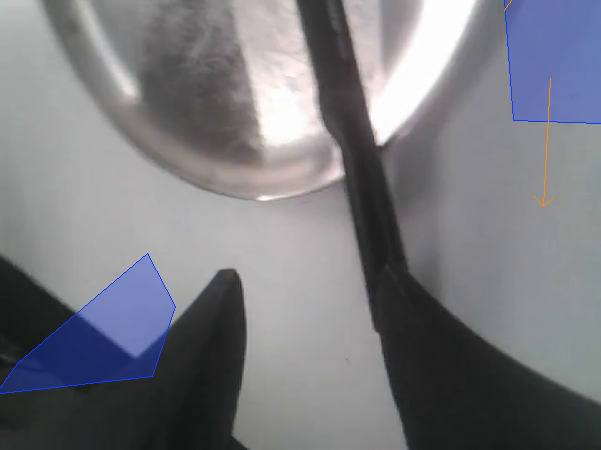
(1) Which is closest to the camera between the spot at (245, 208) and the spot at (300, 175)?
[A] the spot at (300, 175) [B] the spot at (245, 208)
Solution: A
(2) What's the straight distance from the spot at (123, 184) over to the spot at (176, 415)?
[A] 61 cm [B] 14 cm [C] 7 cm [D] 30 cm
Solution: D
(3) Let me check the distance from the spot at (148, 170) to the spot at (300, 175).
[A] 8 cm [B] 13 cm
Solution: B
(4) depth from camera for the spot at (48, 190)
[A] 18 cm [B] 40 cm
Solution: B
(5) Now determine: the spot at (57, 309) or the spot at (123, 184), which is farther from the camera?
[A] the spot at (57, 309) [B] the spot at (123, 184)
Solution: A
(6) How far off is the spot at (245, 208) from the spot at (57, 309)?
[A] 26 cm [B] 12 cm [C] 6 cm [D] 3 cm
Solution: A
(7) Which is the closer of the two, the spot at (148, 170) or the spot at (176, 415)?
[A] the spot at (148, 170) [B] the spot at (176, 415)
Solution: B
